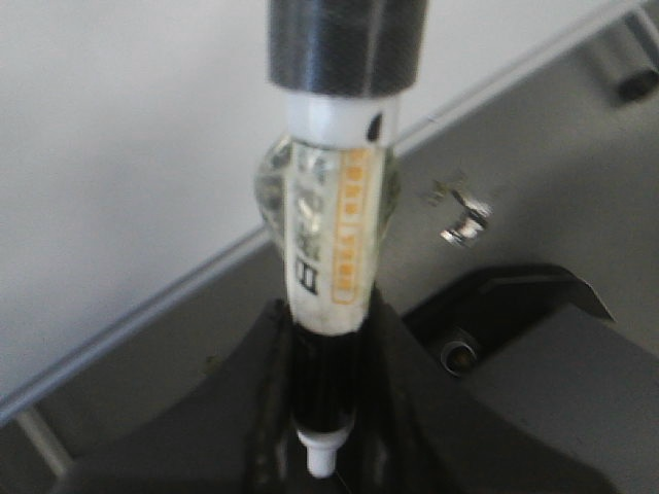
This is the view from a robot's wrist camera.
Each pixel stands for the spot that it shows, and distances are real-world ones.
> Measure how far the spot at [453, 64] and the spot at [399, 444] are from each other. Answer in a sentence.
As the crow flies, the spot at [453, 64] to the spot at [399, 444] is 22.2 centimeters.
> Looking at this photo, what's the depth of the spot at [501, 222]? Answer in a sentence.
The estimated depth of the spot at [501, 222] from the camera is 97.1 centimeters.
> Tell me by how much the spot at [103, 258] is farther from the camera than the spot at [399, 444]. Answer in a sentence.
Taking the spot at [399, 444] as the reference, the spot at [103, 258] is farther away by 15.0 centimeters.
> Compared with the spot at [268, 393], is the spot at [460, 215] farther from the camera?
Yep.
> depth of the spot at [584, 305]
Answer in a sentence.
Measured from the camera, the spot at [584, 305] is 83.5 centimeters away.
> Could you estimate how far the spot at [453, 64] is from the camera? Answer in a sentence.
The z-distance from the camera to the spot at [453, 64] is 25.8 centimeters.
